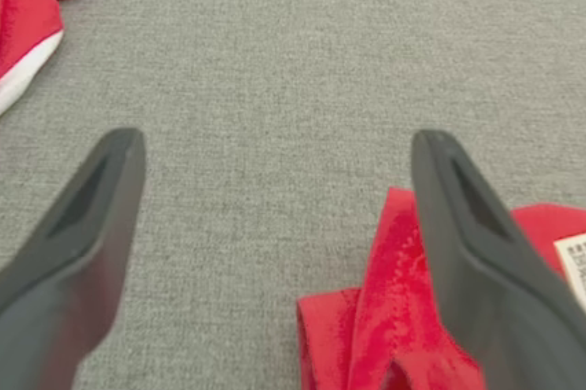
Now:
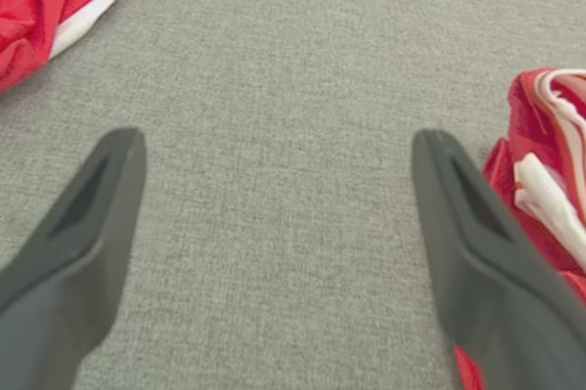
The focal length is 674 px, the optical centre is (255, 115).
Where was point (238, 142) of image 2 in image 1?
[207, 211]
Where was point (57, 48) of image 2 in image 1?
out of view
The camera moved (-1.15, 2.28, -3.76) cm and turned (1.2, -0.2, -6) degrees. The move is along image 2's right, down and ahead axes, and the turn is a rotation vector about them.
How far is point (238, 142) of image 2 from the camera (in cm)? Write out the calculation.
Match in image 1: (207, 211)
Lens distortion: small
Corrected for the turn = (207, 211) rotated by (-1.2, 0.2, 6) degrees = (199, 220)
Parallax in y = 220 - 142 = 78 px
Pixels from centre = 220 - 115 = 105 px
Depth = (focal length * move down - pixels from centre * move ahead) / parallax = (674 * 2.28 - 105 * (-3.76)) / 78 = (1536.72 - (-394.8)) / 78 = 1931.52 / 78 = 24.8 cm
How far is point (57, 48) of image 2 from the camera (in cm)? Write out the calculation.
Match in image 1: out of view, so can't triangulate
Depth by eye ≈ 27.0 cm
